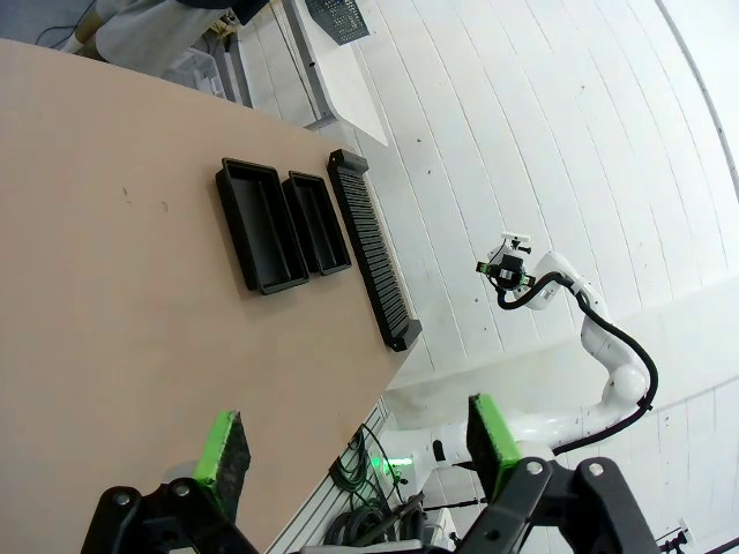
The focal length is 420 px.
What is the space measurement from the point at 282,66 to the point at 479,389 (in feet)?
6.977

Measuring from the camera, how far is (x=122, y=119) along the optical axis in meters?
0.386

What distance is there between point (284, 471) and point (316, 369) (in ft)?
0.614

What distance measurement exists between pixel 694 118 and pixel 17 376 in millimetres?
2510

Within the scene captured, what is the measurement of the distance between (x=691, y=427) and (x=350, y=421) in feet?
7.163

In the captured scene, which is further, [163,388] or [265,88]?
[265,88]

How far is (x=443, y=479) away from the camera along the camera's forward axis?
2.244m

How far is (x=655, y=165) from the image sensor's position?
1665 mm

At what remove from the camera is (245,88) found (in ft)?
7.216

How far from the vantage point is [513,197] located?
190.5 cm

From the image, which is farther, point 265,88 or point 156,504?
point 265,88

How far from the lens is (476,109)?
74.91 inches

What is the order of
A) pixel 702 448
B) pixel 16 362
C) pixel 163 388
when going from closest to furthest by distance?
1. pixel 16 362
2. pixel 163 388
3. pixel 702 448

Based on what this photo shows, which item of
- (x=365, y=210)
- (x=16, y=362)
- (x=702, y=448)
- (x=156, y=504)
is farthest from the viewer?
(x=702, y=448)

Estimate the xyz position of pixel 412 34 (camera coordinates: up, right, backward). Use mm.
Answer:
(1318, 231, -1940)

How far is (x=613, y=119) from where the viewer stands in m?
1.703

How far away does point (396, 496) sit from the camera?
102.3cm

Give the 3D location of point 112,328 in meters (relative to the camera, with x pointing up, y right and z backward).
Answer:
(-0.041, -0.229, -0.324)

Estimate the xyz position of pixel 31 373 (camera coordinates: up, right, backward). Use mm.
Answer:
(-68, -254, -236)

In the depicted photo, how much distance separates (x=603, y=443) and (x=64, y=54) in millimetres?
2532

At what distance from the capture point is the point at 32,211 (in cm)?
26.6

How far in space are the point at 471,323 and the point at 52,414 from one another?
197.1cm

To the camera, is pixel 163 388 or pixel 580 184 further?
pixel 580 184
